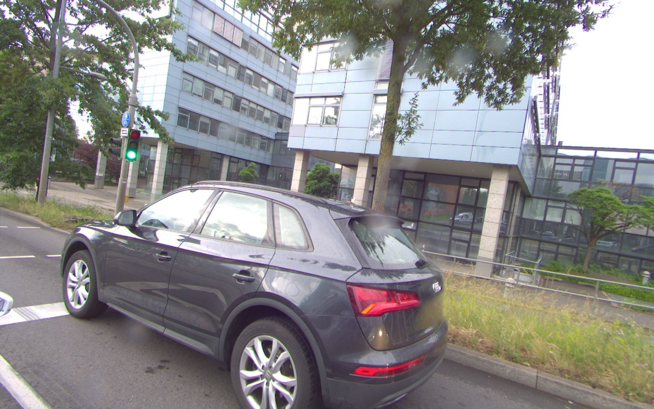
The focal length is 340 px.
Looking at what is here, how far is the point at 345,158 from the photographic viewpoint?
2384 centimetres

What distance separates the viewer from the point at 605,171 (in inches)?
1006

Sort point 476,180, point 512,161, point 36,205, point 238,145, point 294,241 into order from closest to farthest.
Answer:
point 294,241 < point 36,205 < point 512,161 < point 476,180 < point 238,145

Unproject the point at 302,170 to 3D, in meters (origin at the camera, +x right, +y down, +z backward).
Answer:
(-1.77, -2.85, -22.95)

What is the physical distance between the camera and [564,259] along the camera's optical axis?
26.8 metres

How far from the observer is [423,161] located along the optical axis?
18864mm

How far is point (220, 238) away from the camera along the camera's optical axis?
306cm

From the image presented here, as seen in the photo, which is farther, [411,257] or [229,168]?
[229,168]

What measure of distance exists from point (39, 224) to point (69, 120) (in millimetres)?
9656

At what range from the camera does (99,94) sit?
13.3m

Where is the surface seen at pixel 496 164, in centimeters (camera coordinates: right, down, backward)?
(808, -227, -1621)

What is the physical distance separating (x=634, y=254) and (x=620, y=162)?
6.72 meters

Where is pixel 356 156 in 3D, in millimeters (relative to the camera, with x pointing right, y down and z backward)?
(1789, -3522, -21754)

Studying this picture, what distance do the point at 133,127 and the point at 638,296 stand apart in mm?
21599

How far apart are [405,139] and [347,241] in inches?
169

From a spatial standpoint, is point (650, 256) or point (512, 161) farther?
point (650, 256)

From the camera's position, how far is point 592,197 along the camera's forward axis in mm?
17783

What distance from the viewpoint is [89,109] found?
46.1 feet

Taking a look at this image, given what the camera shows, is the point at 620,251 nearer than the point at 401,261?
No

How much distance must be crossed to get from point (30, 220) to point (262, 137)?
33.4 metres

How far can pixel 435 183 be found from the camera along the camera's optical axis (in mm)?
23581

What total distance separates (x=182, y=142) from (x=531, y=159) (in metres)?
30.3

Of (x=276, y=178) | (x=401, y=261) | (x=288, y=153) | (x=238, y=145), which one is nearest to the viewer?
(x=401, y=261)
